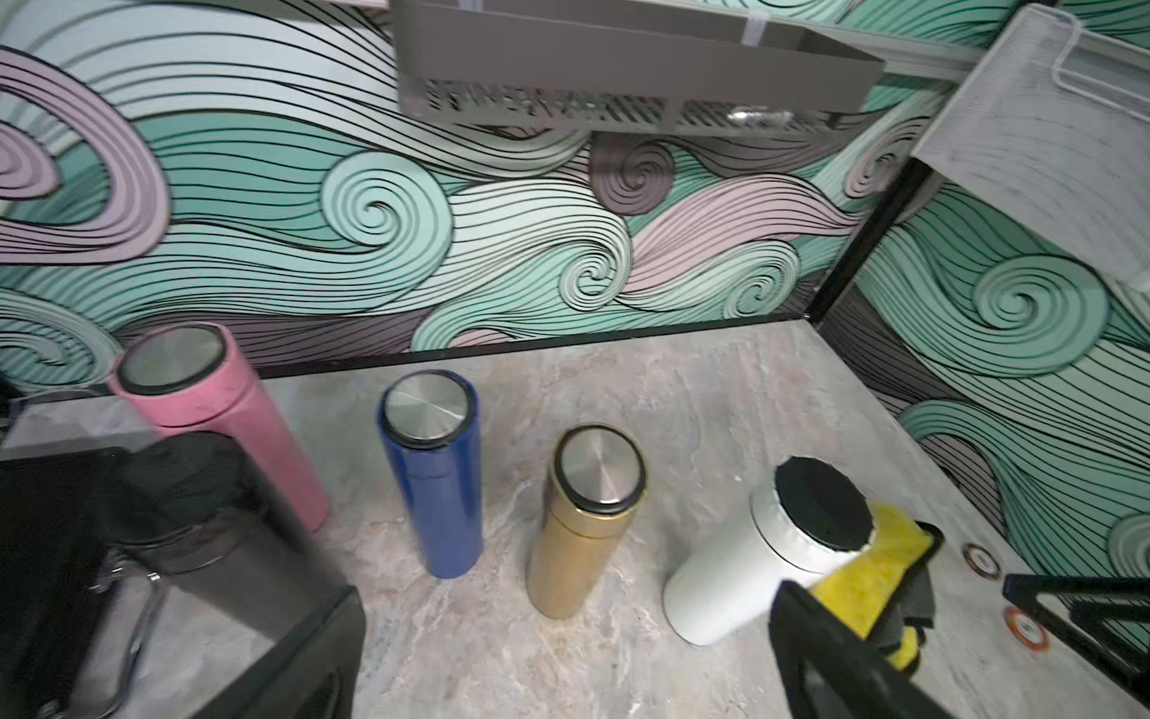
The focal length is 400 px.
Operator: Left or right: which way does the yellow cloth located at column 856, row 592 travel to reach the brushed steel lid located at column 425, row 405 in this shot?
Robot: left
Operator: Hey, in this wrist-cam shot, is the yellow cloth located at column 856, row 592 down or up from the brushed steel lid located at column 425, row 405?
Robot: down
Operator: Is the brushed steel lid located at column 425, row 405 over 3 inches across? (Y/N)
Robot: N.
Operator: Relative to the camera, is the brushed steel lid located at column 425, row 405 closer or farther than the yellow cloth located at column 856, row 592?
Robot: closer
